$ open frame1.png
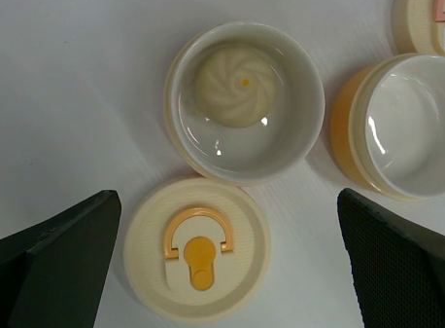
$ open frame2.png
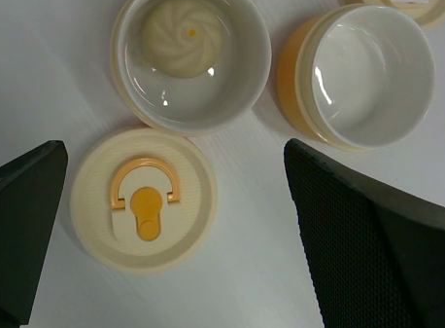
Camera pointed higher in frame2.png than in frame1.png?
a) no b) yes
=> a) no
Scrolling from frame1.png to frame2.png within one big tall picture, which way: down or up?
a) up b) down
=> b) down
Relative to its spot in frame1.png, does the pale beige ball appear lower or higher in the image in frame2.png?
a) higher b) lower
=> a) higher
